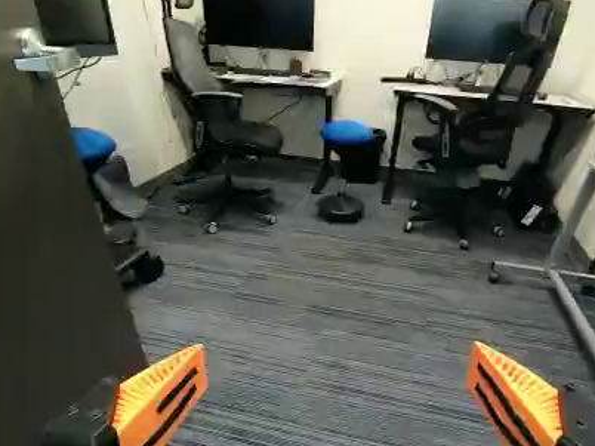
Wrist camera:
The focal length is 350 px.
depth from camera for the point at column 385, row 67
Answer in feet. 9.2 ft
For the log: distance between the blue stool at column 345, row 137 and the point at column 385, row 67 in feet? 3.4 ft
How much larger is the depth of the point at column 443, row 289 than that of the point at column 542, row 400 in feet? 5.2 ft
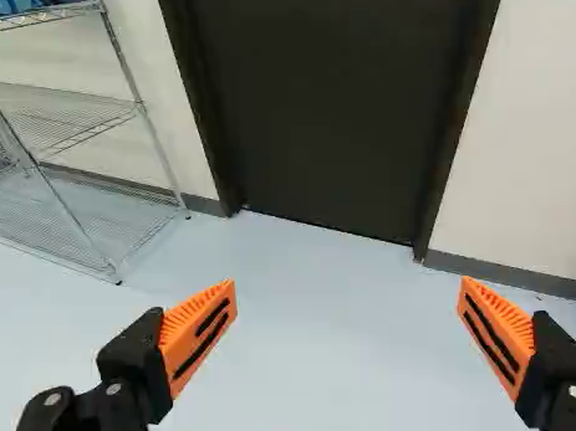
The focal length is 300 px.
depth from camera for the point at column 24, row 55
Answer in feet. 4.7 ft
For the log: distance between the point at column 138, row 176 and the point at column 39, row 221 in feet? 1.7 ft
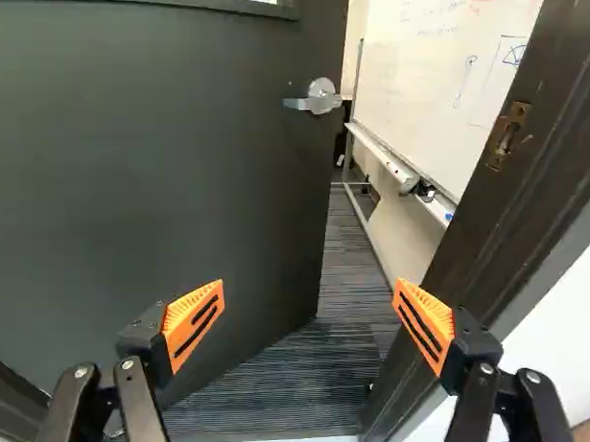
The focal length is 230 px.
depth from camera for the marked whiteboard at column 438, row 98
Answer in feet. 2.8 ft
For the log: distance between the point at column 391, row 386 and the point at column 425, row 93 in feet? 3.5 ft
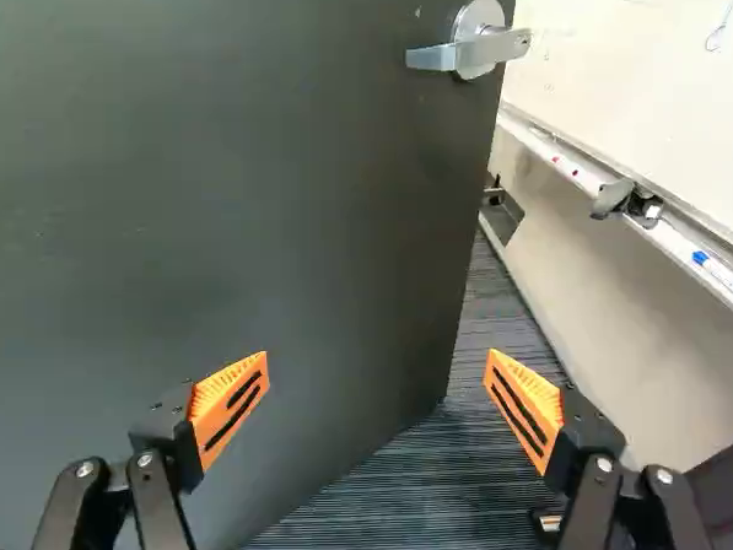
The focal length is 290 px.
depth from camera for the handle at column 477, row 44
Answer in feet. 1.0 ft
For the log: distance between the marker ledge at column 677, row 243 and the handle at column 477, row 44 in feet? 1.9 ft
